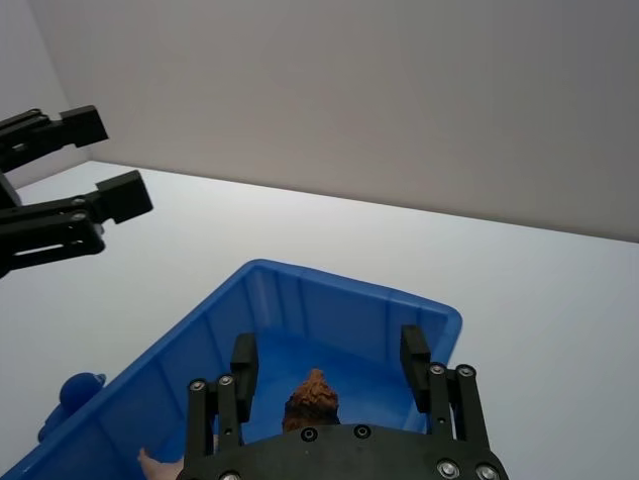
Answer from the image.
Operator: Need to know the nearer one: the lion seen at <310, 396> or point <500, 227>.
Robot: the lion seen at <310, 396>
Operator: Find which of point <272, 209> and point <480, 137> lies farther from the camera.
Robot: point <272, 209>
Operator: depth of point <235, 353>
In centimeters, please.
Robot: ~15.4 cm
Operator: Let me check the distance from the lion seen at <310, 396> to point <615, 311>. In centimeters, please.
Robot: ~29.8 cm
Operator: Which of these is closer to the viewer: point <615, 311> or point <459, 246>?
Robot: point <615, 311>
Operator: How far is point <329, 338> from me, looking through this camera? In centimeters, please.
Robot: ~33.5 cm
